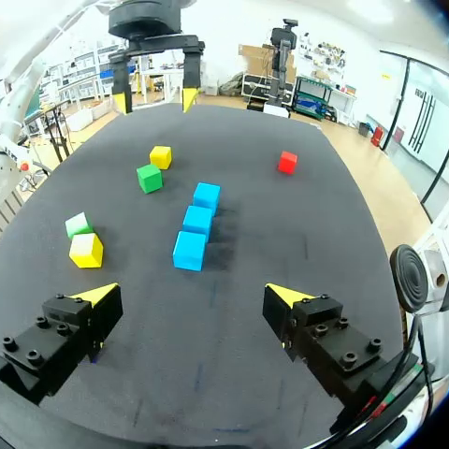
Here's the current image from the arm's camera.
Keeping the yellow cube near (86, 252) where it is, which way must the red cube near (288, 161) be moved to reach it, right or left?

Left.

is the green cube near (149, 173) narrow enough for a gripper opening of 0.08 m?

Yes.

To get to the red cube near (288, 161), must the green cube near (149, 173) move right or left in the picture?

Right.

